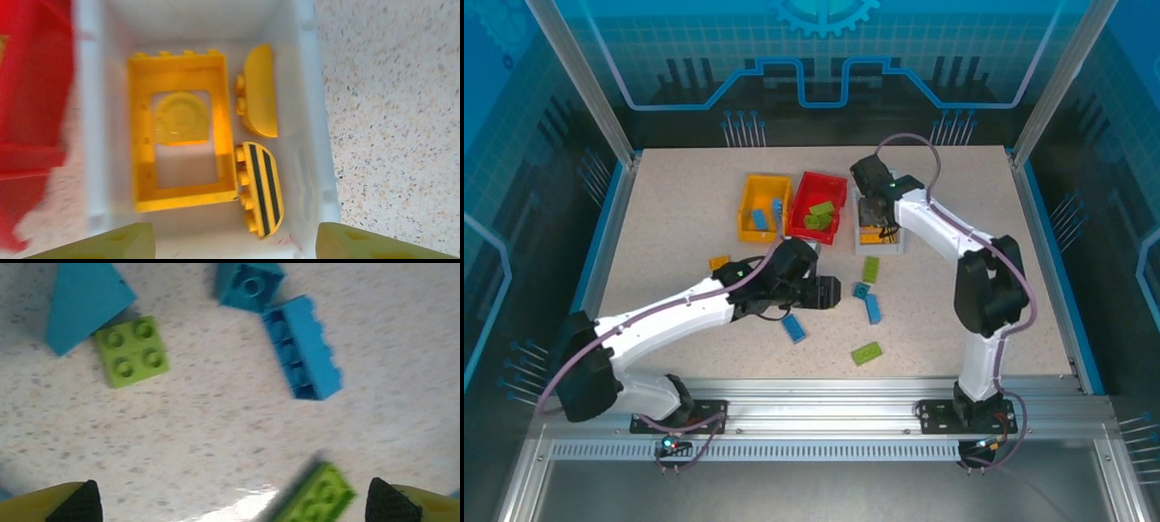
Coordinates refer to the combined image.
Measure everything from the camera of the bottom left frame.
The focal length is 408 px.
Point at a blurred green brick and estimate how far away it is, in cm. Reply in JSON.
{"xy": [310, 511], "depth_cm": 26.2}
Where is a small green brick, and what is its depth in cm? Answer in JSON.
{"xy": [133, 351], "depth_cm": 21.1}
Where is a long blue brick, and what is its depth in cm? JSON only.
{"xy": [303, 349], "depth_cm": 24.3}
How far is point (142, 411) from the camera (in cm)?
23.1
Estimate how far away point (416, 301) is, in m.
0.329
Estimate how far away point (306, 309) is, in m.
0.245
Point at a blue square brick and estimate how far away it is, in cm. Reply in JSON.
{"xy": [248, 276], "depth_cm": 23.9}
